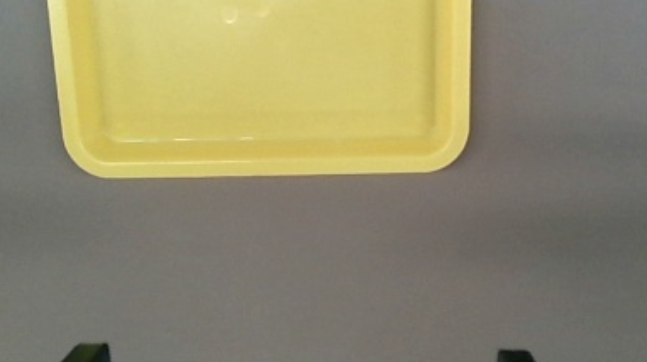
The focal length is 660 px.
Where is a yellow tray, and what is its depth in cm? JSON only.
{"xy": [256, 2], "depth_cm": 54.1}
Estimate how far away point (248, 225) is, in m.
0.581
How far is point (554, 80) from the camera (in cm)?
55.3
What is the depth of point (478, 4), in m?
0.541
